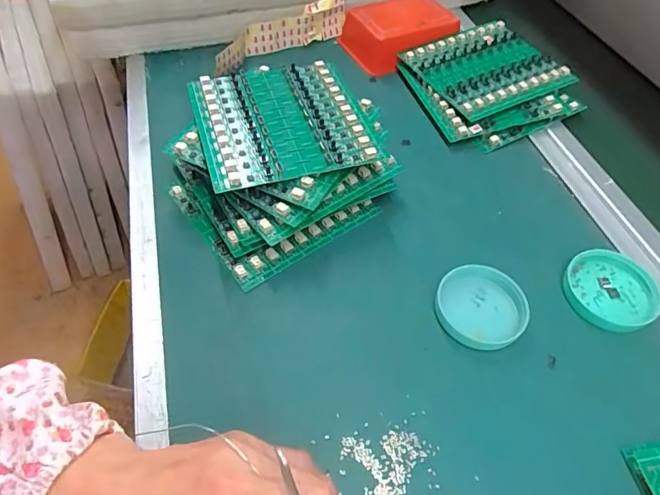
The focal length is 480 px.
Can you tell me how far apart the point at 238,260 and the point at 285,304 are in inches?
2.11

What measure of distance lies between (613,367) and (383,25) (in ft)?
1.300

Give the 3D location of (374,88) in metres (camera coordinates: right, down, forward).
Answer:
(0.050, -0.178, 0.529)

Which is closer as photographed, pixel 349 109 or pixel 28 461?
pixel 28 461

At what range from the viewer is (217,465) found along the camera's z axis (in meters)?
0.222

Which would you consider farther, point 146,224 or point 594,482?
point 146,224

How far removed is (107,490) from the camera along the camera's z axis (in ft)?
0.750

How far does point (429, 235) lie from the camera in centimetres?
40.2

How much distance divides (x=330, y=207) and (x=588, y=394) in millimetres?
222

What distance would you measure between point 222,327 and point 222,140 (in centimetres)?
14.0

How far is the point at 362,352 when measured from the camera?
0.332m

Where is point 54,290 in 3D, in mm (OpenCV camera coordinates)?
(-701, 109, 1219)

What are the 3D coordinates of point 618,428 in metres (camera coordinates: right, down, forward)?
(0.185, 0.116, 0.311)

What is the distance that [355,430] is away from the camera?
301 millimetres

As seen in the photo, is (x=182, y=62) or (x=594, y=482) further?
(x=182, y=62)

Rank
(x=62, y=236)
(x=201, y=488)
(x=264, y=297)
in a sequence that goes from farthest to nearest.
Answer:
(x=62, y=236)
(x=264, y=297)
(x=201, y=488)

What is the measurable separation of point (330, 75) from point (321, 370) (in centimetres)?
26.3

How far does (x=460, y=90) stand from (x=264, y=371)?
34.4 centimetres

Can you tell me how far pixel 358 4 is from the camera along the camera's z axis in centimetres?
58.0

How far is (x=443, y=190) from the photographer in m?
0.434

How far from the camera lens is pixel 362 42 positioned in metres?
0.541

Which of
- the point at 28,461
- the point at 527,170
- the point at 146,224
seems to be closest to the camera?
the point at 28,461

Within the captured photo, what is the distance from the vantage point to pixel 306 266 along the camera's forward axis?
379mm
